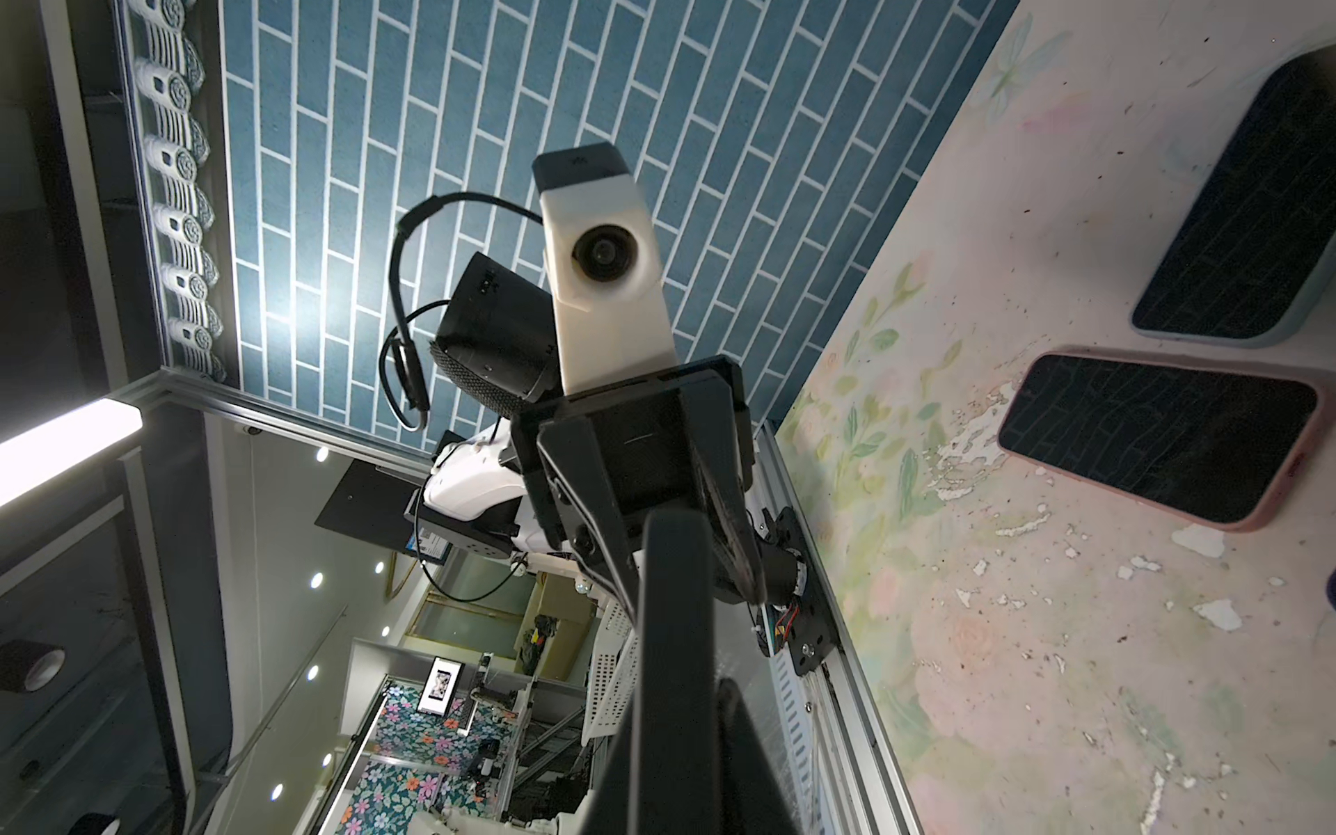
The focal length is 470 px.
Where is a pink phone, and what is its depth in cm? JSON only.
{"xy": [1199, 439], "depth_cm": 24.6}
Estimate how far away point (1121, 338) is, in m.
0.308
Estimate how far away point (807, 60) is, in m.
0.573
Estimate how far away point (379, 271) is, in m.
0.674
